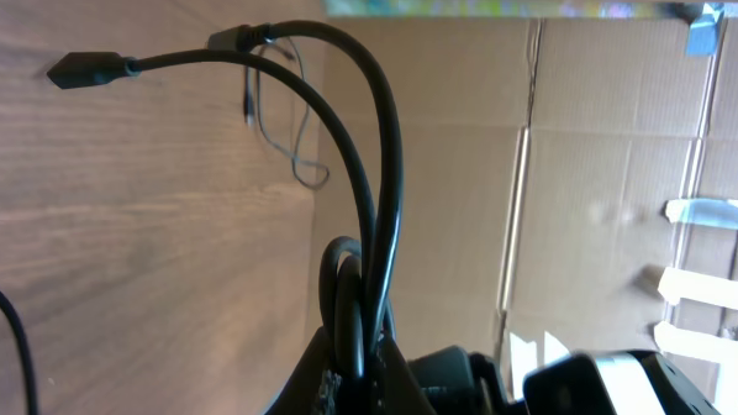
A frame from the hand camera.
Comparing point 109,377 and point 203,187, the more distant object is point 203,187.
The camera depth at point 203,108 is 47 centimeters.
A straight line from point 109,377 to point 418,205 would be 63 centimeters long.
The segment joining point 19,402 and point 530,162 has a length of 81 centimeters.
Comparing how far point 418,205 and point 158,168 are from the camera, the farther is point 418,205.
